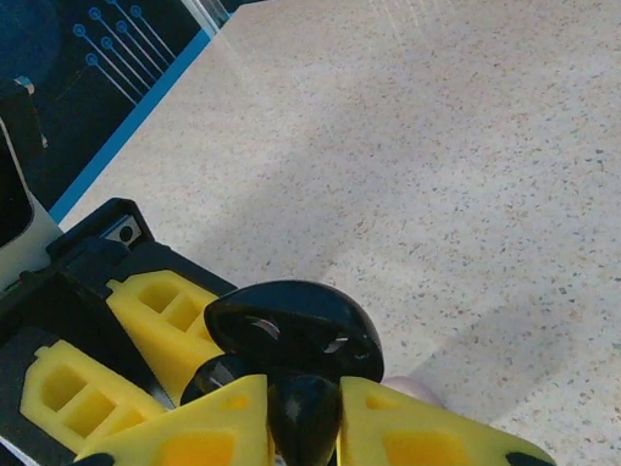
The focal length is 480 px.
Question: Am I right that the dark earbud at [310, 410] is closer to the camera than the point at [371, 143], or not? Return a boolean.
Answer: True

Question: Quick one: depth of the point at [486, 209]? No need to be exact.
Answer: Approx. 13 in

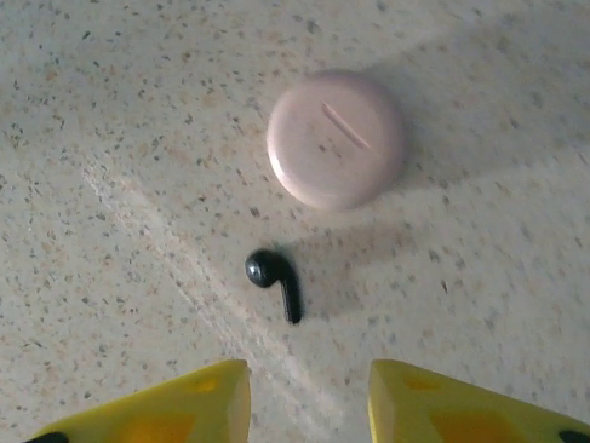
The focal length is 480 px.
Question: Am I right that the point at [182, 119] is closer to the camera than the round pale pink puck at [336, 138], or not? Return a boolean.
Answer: False

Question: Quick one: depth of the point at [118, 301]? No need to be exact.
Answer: Approx. 8 in

